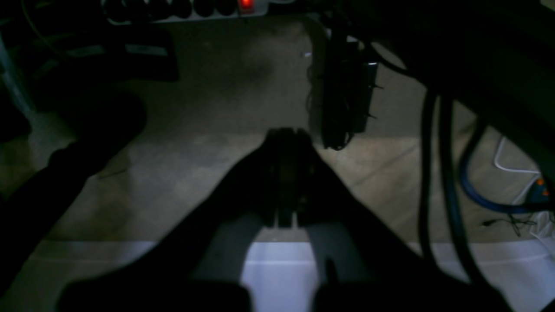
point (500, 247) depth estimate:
0.96 meters.
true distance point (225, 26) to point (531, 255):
1.39 meters.
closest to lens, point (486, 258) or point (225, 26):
Point (225, 26).
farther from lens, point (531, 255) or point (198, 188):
Point (531, 255).
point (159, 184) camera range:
0.77 meters.
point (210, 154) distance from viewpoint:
0.69 meters.
